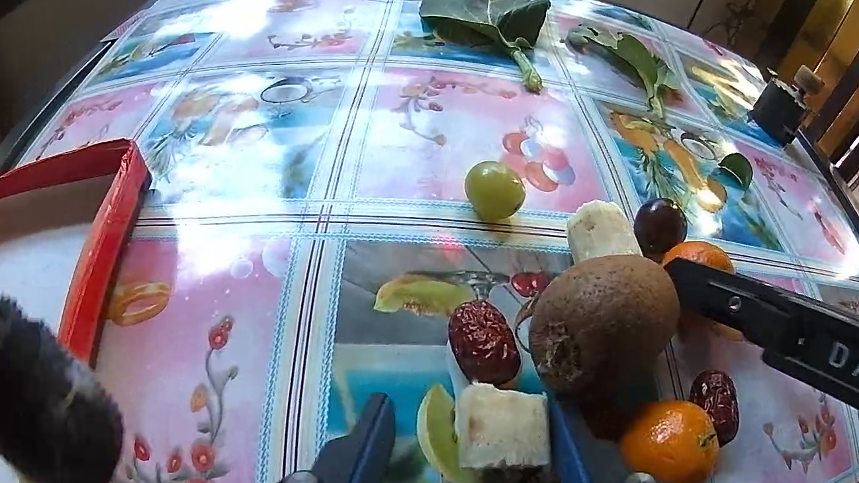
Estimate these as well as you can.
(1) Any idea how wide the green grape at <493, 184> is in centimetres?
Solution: About 2 centimeters
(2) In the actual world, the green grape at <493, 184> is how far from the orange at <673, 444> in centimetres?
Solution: About 12 centimeters
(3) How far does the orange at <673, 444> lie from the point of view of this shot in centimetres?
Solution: About 11 centimeters
